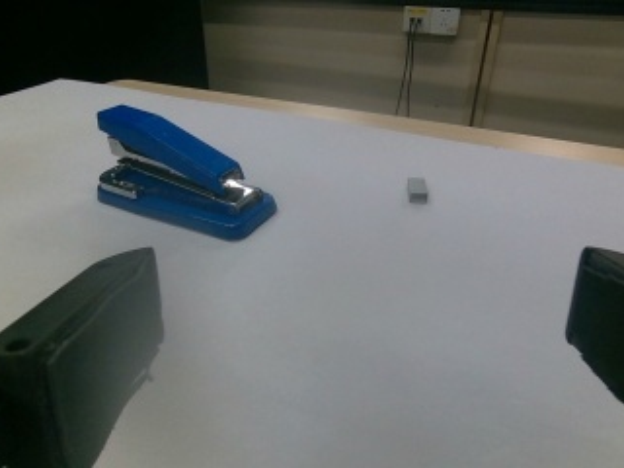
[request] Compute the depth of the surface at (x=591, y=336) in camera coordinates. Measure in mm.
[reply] ~79 millimetres
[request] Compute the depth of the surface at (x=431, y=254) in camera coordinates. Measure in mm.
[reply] ~248 millimetres
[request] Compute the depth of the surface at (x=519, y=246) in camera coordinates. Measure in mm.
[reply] ~251 millimetres
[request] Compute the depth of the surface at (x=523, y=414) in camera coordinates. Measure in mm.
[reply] ~163 millimetres
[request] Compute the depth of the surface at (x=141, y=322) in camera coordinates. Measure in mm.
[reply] ~81 millimetres
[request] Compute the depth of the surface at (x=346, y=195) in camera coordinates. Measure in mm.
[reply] ~310 millimetres
